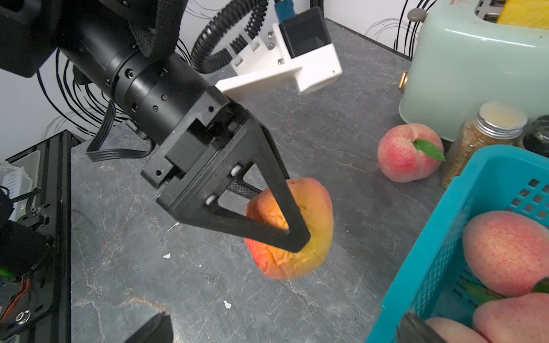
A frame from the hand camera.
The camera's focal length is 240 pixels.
Q: Please compute the straight-line distance between point 451,241 and point 157,153.
[1] 26.0 cm [2] 15.9 cm [3] 69.5 cm [4] 42.5 cm
A: 1
Q: Please compute the straight-line distance between point 165,250 and point 532,174.
[1] 76.0 cm [2] 44.5 cm
A: 2
Q: Please compute the straight-line distance between point 49,241 and point 390,207.
[1] 32.2 cm [2] 20.0 cm [3] 84.0 cm [4] 52.1 cm
A: 4
Q: Distance of point 458,99 from the lens?
[1] 58.6 cm [2] 30.2 cm [3] 15.6 cm [4] 8.0 cm
A: 2
